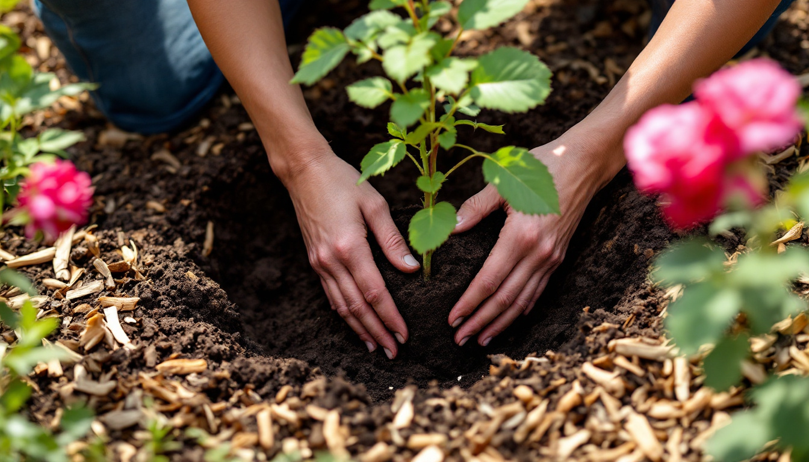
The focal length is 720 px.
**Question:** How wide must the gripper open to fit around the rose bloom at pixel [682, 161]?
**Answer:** 7.4 cm

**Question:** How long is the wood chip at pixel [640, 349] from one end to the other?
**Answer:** 5.1 cm

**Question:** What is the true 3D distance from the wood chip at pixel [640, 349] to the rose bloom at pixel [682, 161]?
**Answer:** 19.9 cm

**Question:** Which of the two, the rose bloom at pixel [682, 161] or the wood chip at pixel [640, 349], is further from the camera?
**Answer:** the wood chip

